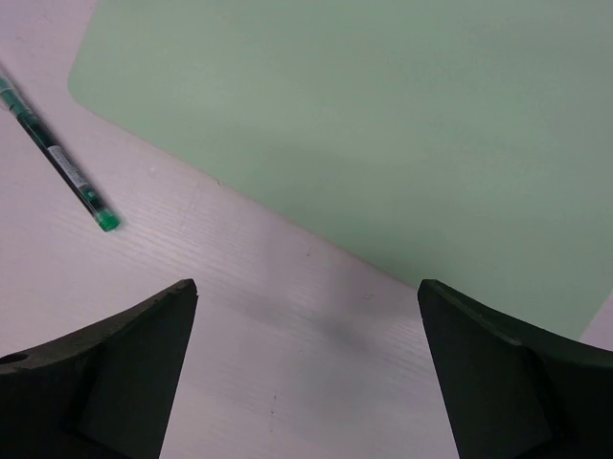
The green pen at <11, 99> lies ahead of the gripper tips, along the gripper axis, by 12.7 centimetres.
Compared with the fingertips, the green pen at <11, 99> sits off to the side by 17.5 centimetres to the left.
